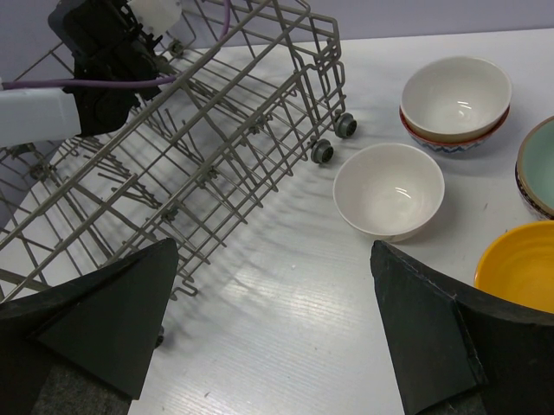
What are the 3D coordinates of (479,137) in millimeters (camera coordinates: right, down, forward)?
(214, -74, 367)

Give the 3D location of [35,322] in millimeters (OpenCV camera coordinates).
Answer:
(-49, 23, 67)

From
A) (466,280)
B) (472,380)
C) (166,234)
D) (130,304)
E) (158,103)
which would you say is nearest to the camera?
(472,380)

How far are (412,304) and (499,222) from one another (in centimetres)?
33.9

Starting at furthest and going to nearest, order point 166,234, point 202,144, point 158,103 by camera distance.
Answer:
point 202,144, point 166,234, point 158,103

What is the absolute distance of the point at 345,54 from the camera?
57.6cm

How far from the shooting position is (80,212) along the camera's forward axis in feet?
1.93

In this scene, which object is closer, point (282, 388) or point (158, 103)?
point (158, 103)

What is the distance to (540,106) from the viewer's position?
42.0cm

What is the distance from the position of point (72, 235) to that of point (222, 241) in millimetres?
223

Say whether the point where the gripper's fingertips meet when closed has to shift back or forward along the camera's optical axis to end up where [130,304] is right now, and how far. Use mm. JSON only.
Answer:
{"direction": "back", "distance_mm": 44}

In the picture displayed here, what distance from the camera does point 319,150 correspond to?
46.0cm

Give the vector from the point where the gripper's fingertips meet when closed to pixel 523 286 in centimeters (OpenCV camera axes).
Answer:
(21.6, 5.4, 14.6)

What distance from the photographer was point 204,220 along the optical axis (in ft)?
1.59

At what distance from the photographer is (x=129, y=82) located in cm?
40.7

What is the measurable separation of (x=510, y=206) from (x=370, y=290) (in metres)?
0.18

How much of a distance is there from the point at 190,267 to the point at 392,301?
0.39 meters

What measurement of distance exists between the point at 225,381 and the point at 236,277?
123 mm

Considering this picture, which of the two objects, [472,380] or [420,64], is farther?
[420,64]

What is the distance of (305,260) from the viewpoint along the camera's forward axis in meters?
0.42

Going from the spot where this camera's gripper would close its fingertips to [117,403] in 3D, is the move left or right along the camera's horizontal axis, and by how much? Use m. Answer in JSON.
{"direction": "left", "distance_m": 0.043}

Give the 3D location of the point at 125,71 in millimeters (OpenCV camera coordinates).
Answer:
(-194, -164, 413)

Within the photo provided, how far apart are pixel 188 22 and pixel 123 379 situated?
2.344 ft

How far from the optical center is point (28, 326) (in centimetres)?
6.5

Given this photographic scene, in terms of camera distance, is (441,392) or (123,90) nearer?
(441,392)

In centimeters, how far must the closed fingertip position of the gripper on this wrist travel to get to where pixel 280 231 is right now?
30.7

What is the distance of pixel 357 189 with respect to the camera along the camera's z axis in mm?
411
